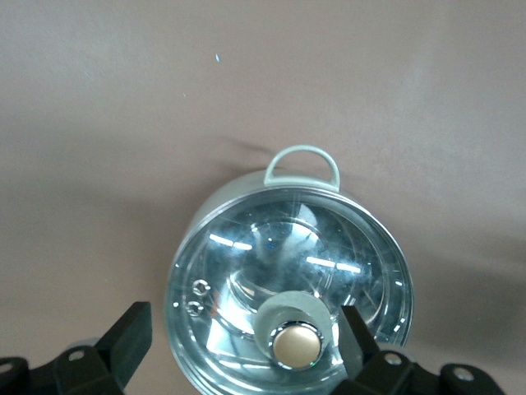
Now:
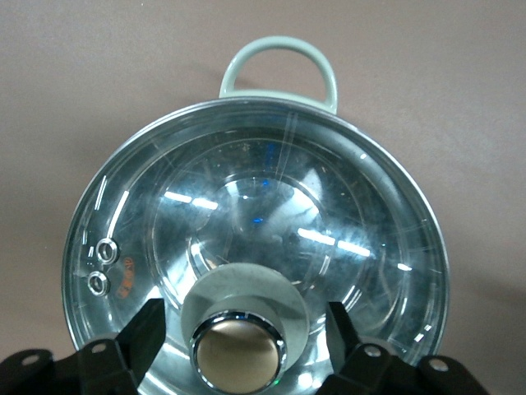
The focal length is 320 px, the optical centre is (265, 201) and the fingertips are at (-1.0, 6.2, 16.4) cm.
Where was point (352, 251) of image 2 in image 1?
[347, 270]
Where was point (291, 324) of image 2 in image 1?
[322, 325]
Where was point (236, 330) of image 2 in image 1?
[294, 331]
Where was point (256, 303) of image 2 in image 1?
[302, 314]
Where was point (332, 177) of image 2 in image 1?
[331, 220]
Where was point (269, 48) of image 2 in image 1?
[296, 151]
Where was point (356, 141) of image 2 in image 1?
[349, 207]
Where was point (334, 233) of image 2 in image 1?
[334, 258]
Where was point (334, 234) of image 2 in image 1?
[333, 259]
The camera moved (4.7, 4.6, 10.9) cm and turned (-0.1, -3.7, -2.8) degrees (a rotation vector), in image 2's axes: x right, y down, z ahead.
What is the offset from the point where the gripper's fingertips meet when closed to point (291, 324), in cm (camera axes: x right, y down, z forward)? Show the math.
Match in image 1: (322, 325)
Lens distortion: small
Corrected for the turn = (322, 325) rotated by (0.1, 3.7, 2.8) degrees = (337, 329)
Parallax in x = 337 - 291 = 46 px
Pixels from centre = 337 - 265 = 72 px
Depth = (focal length * move right - pixels from centre * move ahead) / parallax = (320 * 4.7 - 72 * 10.9) / 46 = (1504 - 784.8) / 46 = 719.2 / 46 = 15.6 cm
Right of the camera = (x - centre x) * depth / focal length = (291 - 265) * 15.6 / 320 = 1.3 cm
Down from the camera = (y - centre y) * depth / focal length = (324 - 201) * 15.6 / 320 = 6.0 cm
Offset = (right, down, depth) - fingertips = (1.3, 6.0, 15.6) - (-1.0, 6.2, 16.4) = (2.3, -0.2, -0.8) cm
Is that point where the fingertips would close? maybe
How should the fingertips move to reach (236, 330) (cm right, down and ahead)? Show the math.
Match in image 1: (294, 331)
Lens distortion: small
Corrected for the turn = (294, 331) rotated by (0.1, 3.7, 2.8) degrees = (309, 333)
Parallax in x = 309 - 236 = 73 px
Pixels from centre = 309 - 265 = 44 px
Depth = (focal length * move right - pixels from centre * move ahead) / parallax = (320 * 4.7 - 44 * 10.9) / 73 = (1504 - 479.6) / 73 = 1024.4 / 73 = 14.0 cm
Right of the camera = (x - centre x) * depth / focal length = (236 - 265) * 14.0 / 320 = -1.3 cm
Down from the camera = (y - centre y) * depth / focal length = (330 - 201) * 14.0 / 320 = 5.6 cm
Offset = (right, down, depth) - fingertips = (-1.3, 5.6, 14.0) - (-1.0, 6.2, 16.4) = (-0.3, -0.6, -2.4) cm
Is that point where the fingertips would close? yes
